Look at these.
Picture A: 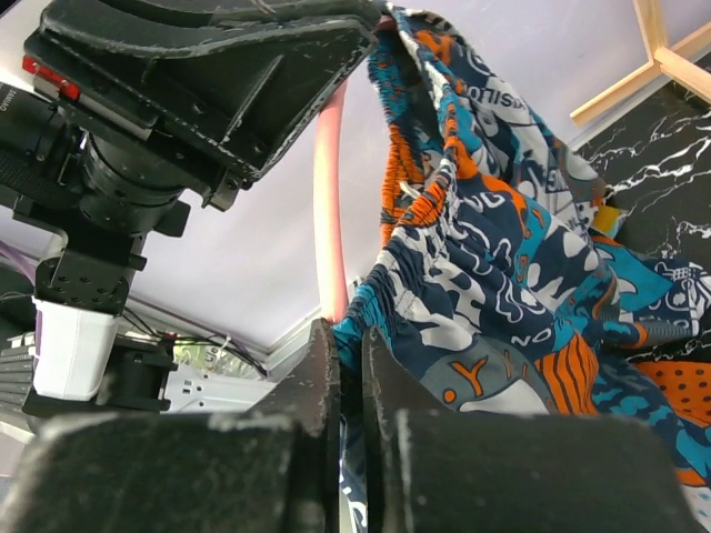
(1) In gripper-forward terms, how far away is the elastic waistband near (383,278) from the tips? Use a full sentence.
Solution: Looking down the gripper's axis, the fingertips are behind the elastic waistband near (383,278) by 14 millimeters.
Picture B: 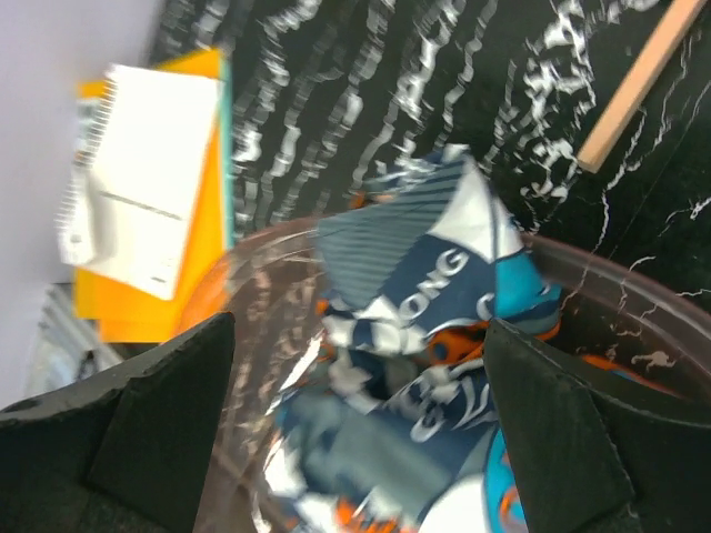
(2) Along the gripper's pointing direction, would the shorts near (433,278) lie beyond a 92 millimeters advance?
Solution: no
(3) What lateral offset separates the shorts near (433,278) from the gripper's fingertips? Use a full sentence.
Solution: The sideways correction needed to align the end effector with the shorts near (433,278) is 41 millimeters to the right.
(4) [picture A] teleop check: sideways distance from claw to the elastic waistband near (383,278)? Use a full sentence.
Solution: The side-to-side move that centers the gripper on the elastic waistband near (383,278) is 10 millimeters to the right.
